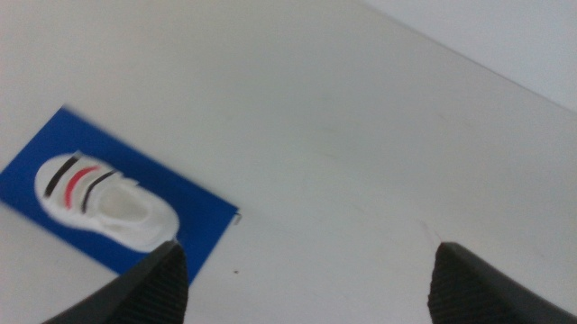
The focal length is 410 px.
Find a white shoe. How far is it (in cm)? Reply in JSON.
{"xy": [95, 201], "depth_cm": 33.8}
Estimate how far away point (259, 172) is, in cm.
41.4
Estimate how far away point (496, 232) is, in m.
0.41
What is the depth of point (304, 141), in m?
0.43
